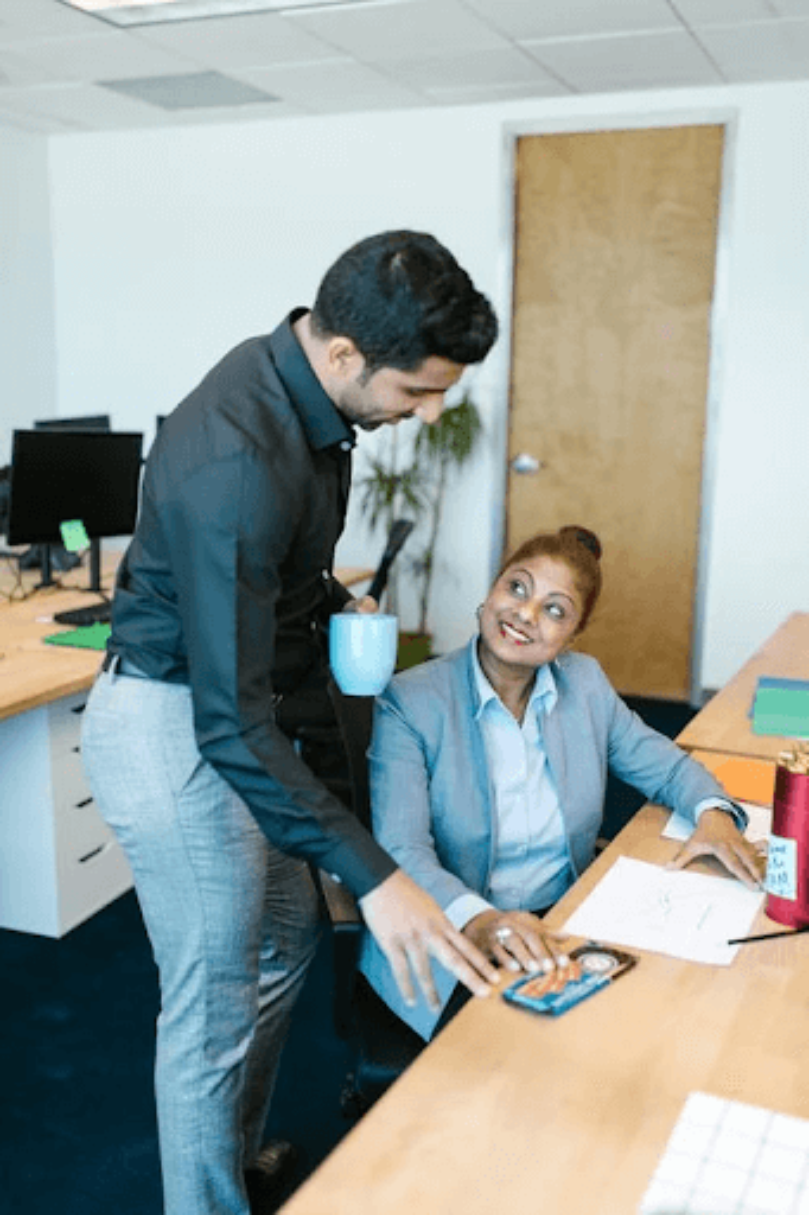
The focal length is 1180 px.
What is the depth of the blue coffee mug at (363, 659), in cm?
180.8
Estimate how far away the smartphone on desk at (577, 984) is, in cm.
136.3
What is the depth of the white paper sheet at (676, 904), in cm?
157.9
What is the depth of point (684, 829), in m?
1.90
